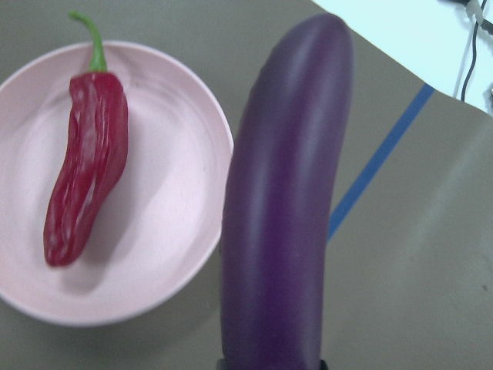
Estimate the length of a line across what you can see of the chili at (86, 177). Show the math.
Actual size ≈ 16.2 cm
Opposite edges: (77, 258), (103, 46)
Size in pixels = √((103 − 77)² + (258 − 46)²) = 214 px
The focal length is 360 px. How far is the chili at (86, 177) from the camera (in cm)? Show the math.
Depth = focal length × actual size / size in pixels = 360 × 16.2 / 214 = 27.3 cm
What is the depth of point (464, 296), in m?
0.272
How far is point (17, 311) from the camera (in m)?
0.263
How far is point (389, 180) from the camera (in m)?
0.290
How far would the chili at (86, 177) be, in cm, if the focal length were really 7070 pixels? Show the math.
Depth = focal length × actual size / size in pixels = 7070 × 16.2 / 214 = 535.2 cm
